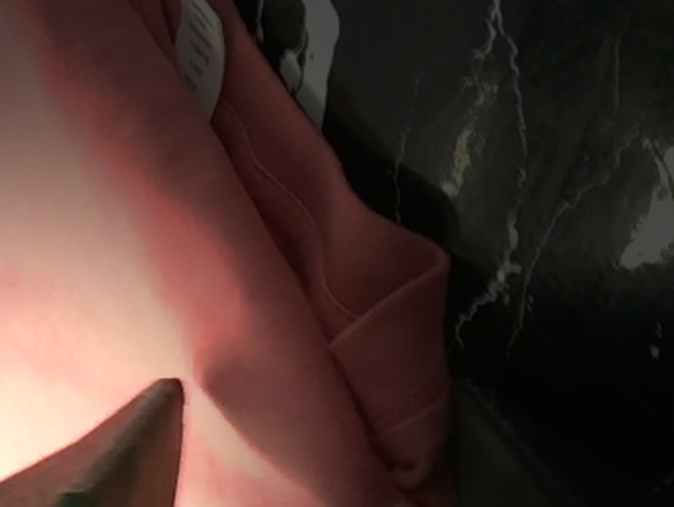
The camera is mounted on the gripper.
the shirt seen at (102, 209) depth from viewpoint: 17 centimetres
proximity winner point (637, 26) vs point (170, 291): point (637, 26)
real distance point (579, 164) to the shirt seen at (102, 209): 10 centimetres
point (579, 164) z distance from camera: 13 centimetres
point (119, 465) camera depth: 10 centimetres
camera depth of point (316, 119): 17 centimetres
